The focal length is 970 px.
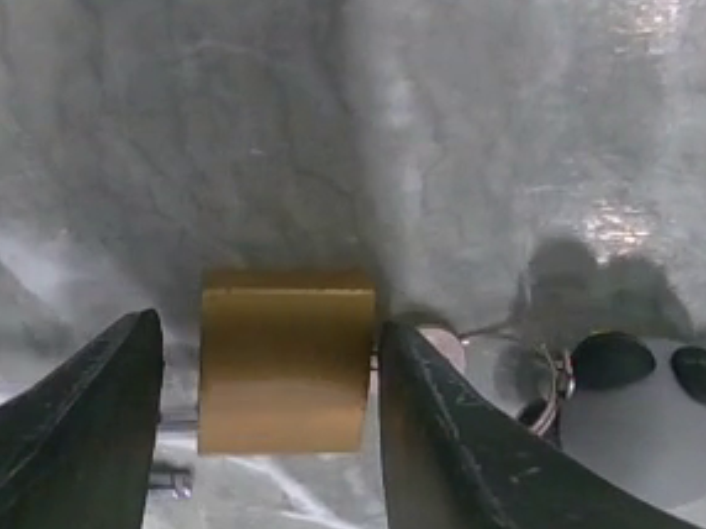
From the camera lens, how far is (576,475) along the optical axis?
3.58 inches

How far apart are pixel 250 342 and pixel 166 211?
0.95 inches

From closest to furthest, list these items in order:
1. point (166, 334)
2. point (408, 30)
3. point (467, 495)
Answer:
point (467, 495) → point (408, 30) → point (166, 334)

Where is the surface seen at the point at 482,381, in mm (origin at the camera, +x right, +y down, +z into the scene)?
(21, 19, 163)

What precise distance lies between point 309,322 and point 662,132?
0.060 meters

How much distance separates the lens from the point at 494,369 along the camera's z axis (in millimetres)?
162

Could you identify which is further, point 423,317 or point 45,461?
point 423,317

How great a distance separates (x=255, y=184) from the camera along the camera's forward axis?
0.147 m

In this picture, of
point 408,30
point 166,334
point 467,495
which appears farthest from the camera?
point 166,334

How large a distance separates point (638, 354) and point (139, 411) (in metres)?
0.073

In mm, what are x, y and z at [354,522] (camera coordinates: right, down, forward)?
(0, 46, 175)

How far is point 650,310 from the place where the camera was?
0.157 metres

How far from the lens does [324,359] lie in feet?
0.492

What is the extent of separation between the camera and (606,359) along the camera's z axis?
0.481 ft

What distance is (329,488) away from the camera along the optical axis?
0.564 ft

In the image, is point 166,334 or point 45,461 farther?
point 166,334

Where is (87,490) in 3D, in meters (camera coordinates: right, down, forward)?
(-0.028, 0.024, 0.101)

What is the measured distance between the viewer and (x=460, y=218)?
150mm

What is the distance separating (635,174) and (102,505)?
0.090 meters

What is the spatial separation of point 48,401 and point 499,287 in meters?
0.077

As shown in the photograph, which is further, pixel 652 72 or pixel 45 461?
pixel 652 72

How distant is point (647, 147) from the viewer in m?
0.146

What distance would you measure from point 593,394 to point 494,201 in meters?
0.032
